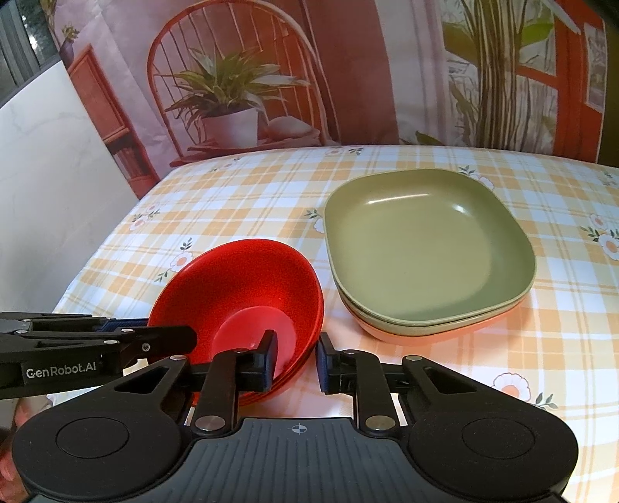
**Need depth of the point at [354, 218] from the camera.**
Around 0.256 m.

**Is the distance from the camera to the point at [318, 81] smaller than the distance from the camera to the plates at pixel [426, 248]? True or false?**
False.

**From this vantage point, how far off is the point at [318, 226]?**
Around 0.290 m.

**the camera and the point at [497, 341] more than 0.08 m apart? True or false?**
True.

**How far are the plates at pixel [426, 248] and the point at [318, 226] from each other?**
Around 0.110 m.

**Need depth of the point at [235, 146] from the camera.**
Around 0.586 m.

